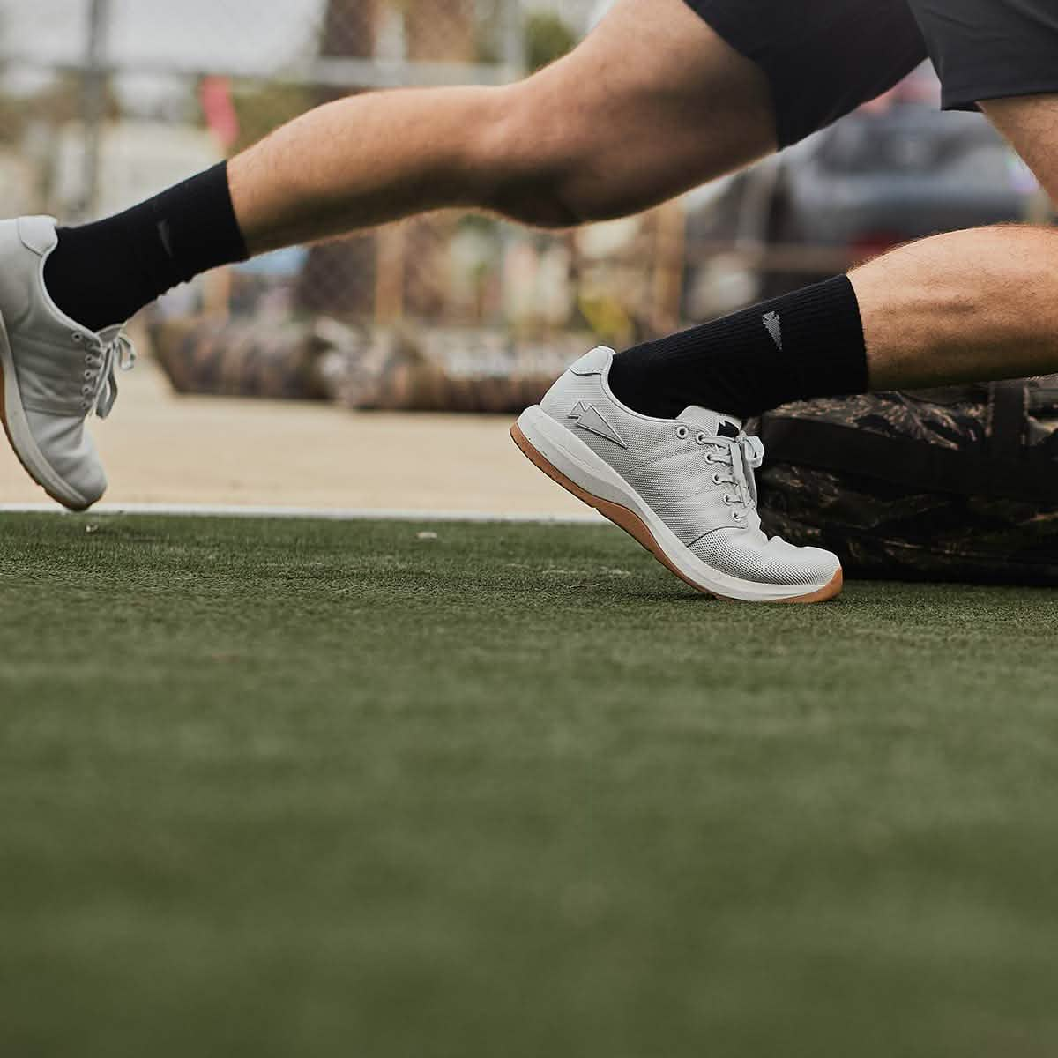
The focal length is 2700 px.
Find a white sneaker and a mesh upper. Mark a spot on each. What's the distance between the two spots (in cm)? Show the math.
White sneaker: pixel (673, 488), depth ≈ 216.7 cm
Mesh upper: pixel (682, 481), depth ≈ 216.8 cm
Offset across the image ≈ 0.9 cm
Depth offset = 216.8 - 216.7 = 0.1 cm
Straight-line distance = sqrt(offset across the image^2 + depth offset^2) = sqrt(0.9^2 + 0.1^2) = 0.9 cm
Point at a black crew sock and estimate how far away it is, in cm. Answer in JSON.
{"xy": [751, 358], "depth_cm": 215.6}
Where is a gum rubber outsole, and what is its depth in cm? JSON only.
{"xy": [641, 528], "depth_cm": 218.8}
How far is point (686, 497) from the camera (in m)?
2.166
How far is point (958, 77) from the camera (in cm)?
210.1
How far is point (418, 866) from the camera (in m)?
1.380
